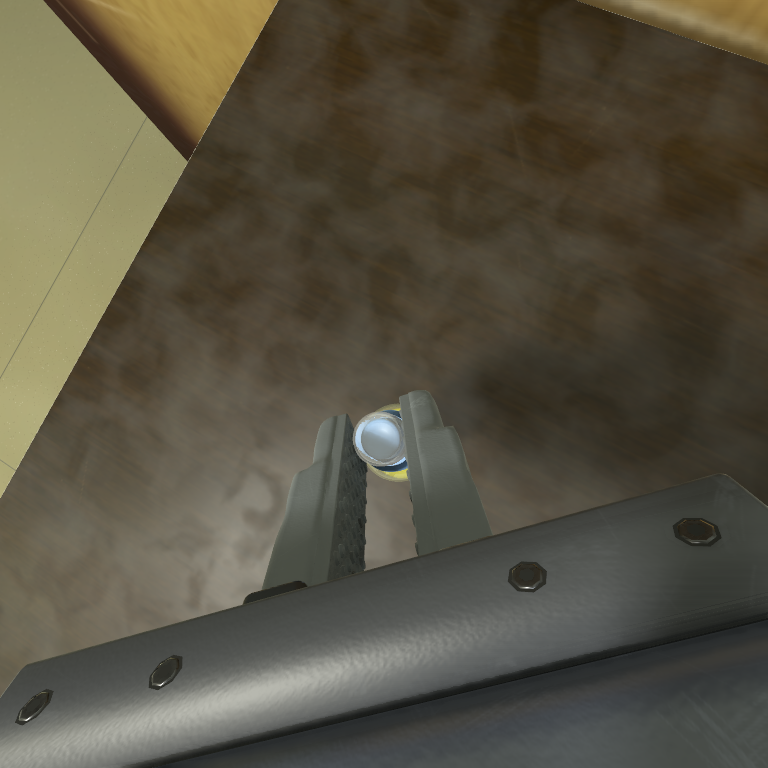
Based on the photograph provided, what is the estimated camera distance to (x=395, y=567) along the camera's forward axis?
0.07 metres

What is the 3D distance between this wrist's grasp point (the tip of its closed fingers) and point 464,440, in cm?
12.9

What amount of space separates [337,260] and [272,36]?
0.568 ft

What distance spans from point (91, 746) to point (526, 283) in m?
0.27

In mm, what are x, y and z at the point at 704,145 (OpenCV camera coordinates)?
(190, -142, 270)

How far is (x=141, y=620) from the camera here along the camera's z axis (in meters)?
0.29

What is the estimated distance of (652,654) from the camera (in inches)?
1.76

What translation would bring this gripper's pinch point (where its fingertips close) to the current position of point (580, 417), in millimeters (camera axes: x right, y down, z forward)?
(115, 4, 110)

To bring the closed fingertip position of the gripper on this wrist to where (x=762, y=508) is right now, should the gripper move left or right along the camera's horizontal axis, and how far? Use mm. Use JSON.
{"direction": "right", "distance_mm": 46}

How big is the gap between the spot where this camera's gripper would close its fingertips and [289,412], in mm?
148

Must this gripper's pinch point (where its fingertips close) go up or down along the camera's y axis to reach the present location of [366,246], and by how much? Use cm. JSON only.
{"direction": "up", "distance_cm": 10.4}

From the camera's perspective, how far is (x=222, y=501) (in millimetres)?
292

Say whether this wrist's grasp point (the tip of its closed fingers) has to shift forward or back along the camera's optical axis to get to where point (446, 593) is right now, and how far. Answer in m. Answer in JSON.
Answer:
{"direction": "back", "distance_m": 0.097}

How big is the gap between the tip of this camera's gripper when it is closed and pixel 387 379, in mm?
130

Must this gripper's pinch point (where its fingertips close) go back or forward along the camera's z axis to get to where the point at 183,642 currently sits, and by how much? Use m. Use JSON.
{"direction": "back", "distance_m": 0.089}

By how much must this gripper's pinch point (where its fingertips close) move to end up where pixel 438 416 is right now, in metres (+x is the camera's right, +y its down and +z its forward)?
(0.017, -0.006, -0.021)

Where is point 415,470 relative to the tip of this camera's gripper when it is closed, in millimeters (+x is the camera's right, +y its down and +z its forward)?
(8, 5, -46)

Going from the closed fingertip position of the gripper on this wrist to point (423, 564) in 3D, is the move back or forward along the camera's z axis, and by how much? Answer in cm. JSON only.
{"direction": "back", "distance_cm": 9.1}

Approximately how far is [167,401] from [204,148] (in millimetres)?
179

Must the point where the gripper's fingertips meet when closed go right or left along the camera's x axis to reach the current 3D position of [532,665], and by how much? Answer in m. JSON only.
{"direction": "right", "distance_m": 0.016}
